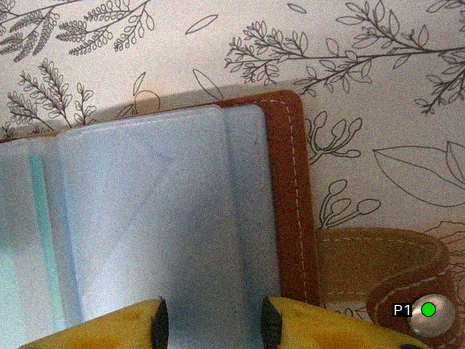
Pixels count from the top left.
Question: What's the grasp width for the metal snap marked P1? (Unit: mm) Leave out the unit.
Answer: 12

